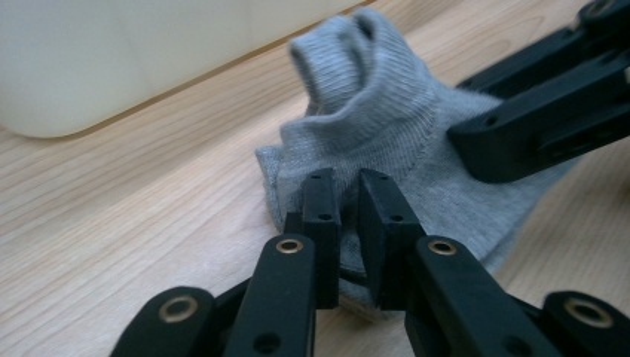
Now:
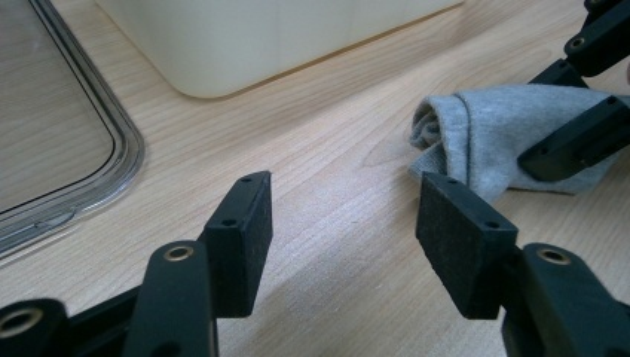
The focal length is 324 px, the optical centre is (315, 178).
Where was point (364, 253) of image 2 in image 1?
out of view
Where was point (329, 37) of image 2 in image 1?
[221, 43]
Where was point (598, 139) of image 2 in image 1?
moved
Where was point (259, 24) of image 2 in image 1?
[94, 40]
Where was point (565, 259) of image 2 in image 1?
on the gripper
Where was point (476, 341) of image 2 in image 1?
out of view
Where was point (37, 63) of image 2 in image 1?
out of view
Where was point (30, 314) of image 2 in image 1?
on the gripper
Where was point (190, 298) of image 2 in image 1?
on the gripper
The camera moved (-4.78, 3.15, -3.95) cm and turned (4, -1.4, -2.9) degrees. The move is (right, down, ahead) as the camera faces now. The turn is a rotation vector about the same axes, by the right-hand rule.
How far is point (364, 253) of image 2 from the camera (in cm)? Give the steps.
In image 1: out of view, so can't triangulate
Estimated depth: about 12.9 cm
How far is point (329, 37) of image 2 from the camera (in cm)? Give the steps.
In image 1: (221, 43)
Lens distortion: small
With the camera's turn undone = (221, 43) rotated by (-4, 1.4, 2.9) degrees = (238, 65)
Disparity in x = 238 - 329 = -91 px
Pixels from centre = 238 - 315 = -77 px
Depth = (focal length * move right - pixels from centre * move ahead) / disparity = (324 * (-4.78) - (-77) * (-3.95)) / (-91) = (-1548.72 - 304.15) / (-91) = -1852.87 / (-91) = 20.4 cm
